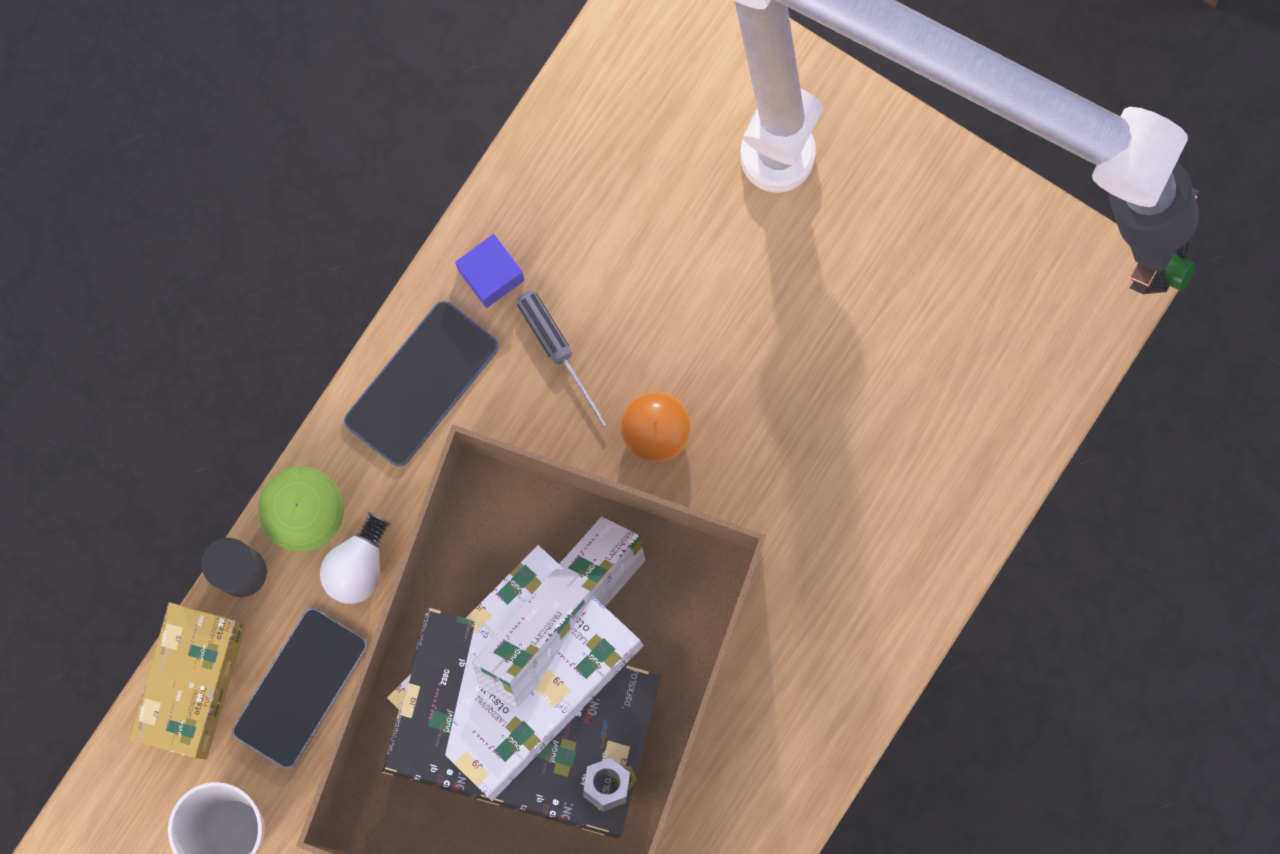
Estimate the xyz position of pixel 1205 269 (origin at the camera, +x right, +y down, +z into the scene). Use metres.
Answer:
(0.663, -0.185, 3.373)

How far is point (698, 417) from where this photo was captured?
2.712 m

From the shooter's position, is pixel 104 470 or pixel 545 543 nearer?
pixel 545 543

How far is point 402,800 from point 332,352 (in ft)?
2.751

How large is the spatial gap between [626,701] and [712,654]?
103 mm

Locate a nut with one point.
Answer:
[606, 770]

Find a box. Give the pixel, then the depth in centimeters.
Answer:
(557, 610), 258.9 centimeters

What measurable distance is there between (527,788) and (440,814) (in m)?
0.117

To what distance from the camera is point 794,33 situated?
2.762 meters

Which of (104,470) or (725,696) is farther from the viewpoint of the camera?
(104,470)

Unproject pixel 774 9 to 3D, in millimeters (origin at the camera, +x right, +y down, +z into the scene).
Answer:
(105, -326, 2248)

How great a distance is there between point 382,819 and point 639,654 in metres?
0.282

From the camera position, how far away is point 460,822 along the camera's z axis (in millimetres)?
2660

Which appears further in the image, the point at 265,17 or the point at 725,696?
the point at 265,17

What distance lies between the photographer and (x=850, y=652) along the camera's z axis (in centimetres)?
268.2

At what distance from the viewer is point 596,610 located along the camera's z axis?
2601mm

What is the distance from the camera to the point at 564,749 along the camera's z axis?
2603mm

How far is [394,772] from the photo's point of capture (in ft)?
8.434

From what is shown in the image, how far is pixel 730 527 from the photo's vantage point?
2.578m
